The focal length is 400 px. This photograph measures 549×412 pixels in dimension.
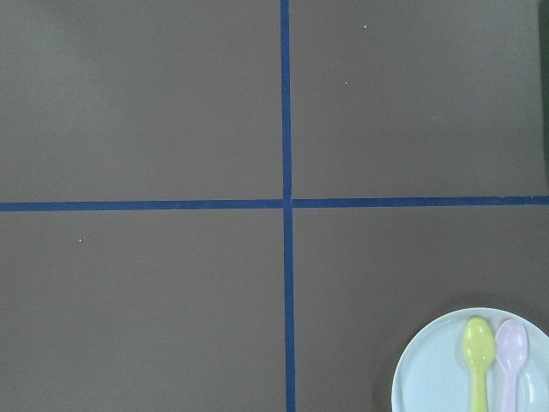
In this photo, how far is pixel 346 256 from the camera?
0.43 metres

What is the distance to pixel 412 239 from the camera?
43.1cm

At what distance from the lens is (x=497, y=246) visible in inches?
16.85

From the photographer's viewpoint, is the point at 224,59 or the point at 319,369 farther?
the point at 224,59

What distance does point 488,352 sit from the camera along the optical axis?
0.40 m

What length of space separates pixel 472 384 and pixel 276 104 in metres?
0.36

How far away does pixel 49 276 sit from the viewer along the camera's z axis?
1.426ft

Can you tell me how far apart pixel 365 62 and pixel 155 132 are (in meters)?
0.25

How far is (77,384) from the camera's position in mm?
423

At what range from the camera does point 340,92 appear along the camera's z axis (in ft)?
1.46

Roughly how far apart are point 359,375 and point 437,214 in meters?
0.19

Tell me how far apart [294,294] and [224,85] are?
0.24 meters

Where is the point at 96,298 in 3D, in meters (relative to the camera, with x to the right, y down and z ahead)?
(-0.193, 0.097, 0.432)

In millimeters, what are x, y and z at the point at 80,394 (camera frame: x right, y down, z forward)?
(-207, 198, 422)

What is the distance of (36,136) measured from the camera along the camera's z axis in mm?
449

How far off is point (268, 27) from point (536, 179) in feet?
1.12

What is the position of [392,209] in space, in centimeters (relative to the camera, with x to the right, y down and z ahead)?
(12.8, 0.1, 43.4)

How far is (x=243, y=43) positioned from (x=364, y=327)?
13.47 inches

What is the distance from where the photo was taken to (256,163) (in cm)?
44.1

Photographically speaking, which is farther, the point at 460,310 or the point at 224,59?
the point at 224,59
